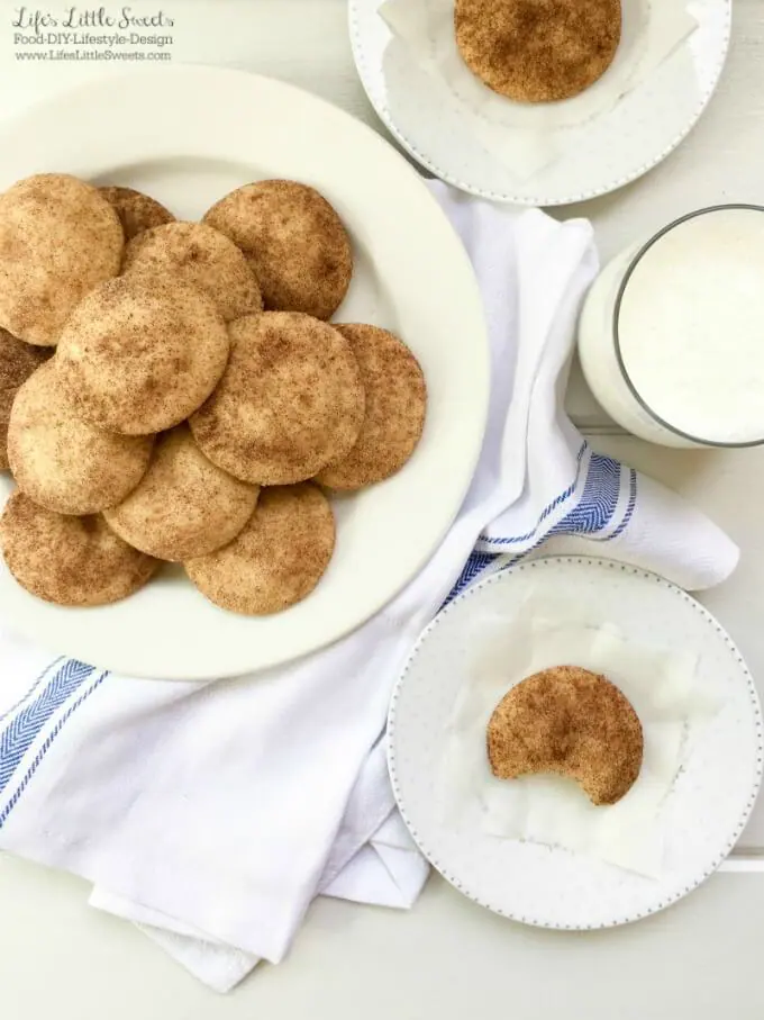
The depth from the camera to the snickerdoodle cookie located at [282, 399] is 571 mm.
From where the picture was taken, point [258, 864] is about 644 mm away.
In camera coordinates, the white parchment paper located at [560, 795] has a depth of 652 mm.
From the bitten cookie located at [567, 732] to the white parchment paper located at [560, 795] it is 35 mm.
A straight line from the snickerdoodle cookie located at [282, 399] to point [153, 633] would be 122 mm long.
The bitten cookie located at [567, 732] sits 637 mm from the camera.
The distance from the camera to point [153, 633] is 612 mm.
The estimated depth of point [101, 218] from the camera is 583 mm.
